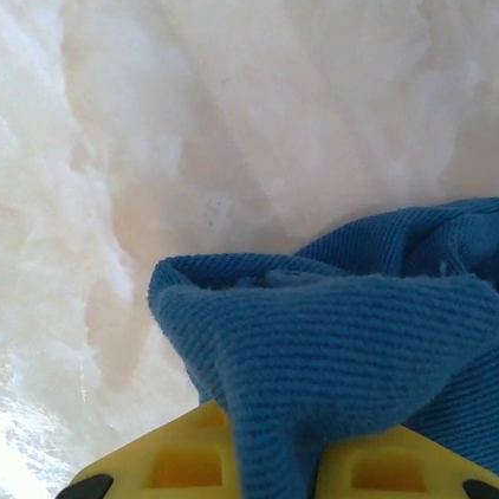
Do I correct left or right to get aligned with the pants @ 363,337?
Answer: right
